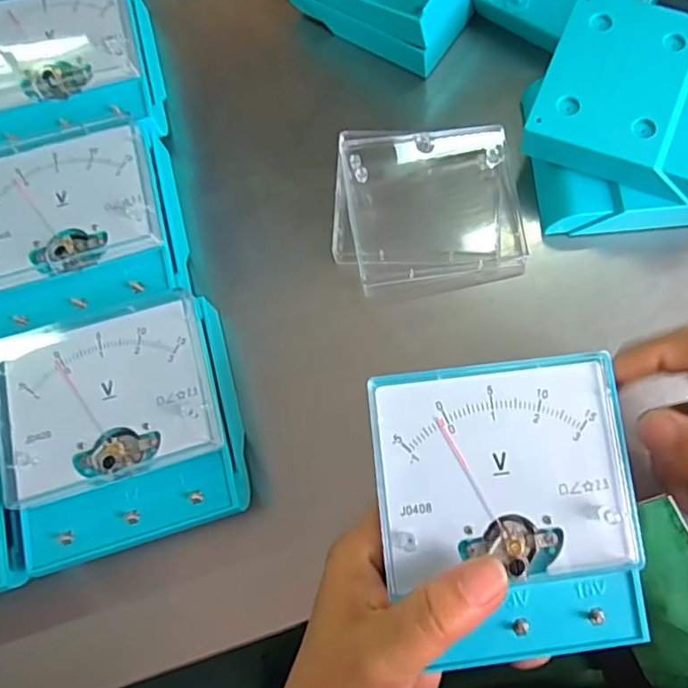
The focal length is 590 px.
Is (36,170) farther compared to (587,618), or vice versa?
(36,170)

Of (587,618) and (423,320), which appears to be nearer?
(587,618)

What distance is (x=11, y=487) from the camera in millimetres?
306

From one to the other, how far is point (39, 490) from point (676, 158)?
35.8cm

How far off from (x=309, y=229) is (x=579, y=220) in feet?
0.527

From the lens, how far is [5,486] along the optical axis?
0.305m

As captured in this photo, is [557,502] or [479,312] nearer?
[557,502]

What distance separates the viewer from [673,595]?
16.90 inches

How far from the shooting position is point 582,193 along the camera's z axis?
31.8 centimetres

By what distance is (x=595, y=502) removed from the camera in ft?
0.720

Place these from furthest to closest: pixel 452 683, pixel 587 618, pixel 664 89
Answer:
1. pixel 452 683
2. pixel 664 89
3. pixel 587 618

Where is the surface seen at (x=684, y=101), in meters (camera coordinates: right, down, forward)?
(0.184, -0.131, 0.291)

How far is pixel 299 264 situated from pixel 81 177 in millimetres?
126

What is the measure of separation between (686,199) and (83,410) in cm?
33.1

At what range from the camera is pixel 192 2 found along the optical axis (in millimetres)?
425

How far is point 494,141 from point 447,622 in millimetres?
259

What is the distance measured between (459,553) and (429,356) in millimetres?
141

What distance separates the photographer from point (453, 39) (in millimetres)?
373

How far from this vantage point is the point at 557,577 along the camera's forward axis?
218mm

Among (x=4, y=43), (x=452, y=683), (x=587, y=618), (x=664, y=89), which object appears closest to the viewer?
(x=587, y=618)

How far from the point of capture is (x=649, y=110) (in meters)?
0.293

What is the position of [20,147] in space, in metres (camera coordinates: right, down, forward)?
(-0.177, -0.111, 0.365)

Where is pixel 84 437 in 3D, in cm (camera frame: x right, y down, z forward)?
(-12.1, 4.5, 30.7)
